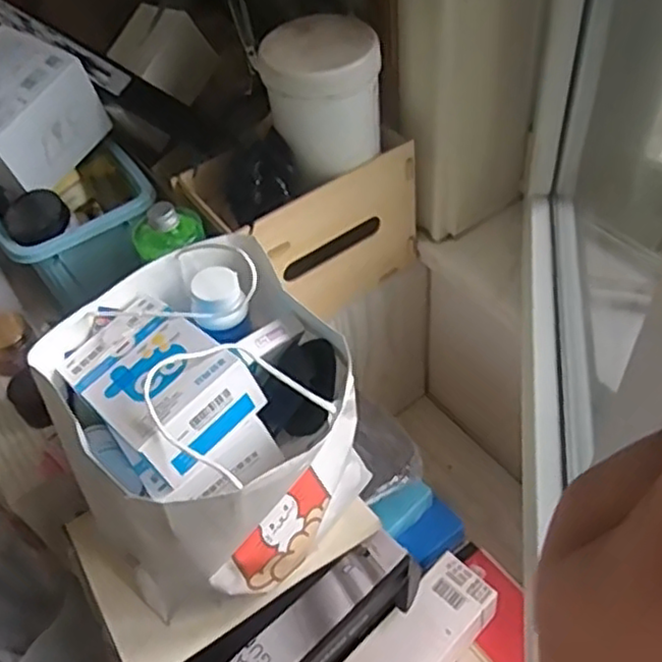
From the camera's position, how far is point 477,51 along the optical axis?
0.643 meters

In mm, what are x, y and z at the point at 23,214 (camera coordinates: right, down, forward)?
(-311, -118, 690)

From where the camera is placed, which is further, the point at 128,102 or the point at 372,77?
the point at 128,102

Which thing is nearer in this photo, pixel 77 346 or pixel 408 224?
pixel 77 346

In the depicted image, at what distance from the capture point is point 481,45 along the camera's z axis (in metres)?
0.642

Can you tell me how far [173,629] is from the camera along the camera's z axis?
0.599 meters

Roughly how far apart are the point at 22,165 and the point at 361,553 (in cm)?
50.7

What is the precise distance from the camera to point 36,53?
68.7 cm

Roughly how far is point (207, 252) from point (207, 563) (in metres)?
0.262

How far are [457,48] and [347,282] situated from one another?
26.1 cm

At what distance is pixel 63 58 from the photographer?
0.685 m

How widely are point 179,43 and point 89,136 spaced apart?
0.479ft

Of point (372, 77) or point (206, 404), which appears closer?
point (206, 404)

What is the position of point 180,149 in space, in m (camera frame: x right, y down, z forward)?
(-0.172, -0.208, 0.779)

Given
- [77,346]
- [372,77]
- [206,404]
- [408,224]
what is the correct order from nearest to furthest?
1. [206,404]
2. [77,346]
3. [372,77]
4. [408,224]

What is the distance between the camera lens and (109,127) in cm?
76.2

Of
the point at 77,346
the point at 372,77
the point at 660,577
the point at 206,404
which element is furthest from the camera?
the point at 372,77

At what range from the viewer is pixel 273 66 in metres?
0.612

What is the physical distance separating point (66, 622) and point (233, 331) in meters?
0.561

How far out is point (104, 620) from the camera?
0.599m

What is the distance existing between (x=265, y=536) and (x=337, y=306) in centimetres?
29.4

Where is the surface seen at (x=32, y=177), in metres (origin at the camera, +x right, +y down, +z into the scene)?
(-0.308, -0.158, 0.703)

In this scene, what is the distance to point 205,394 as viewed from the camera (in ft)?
1.591
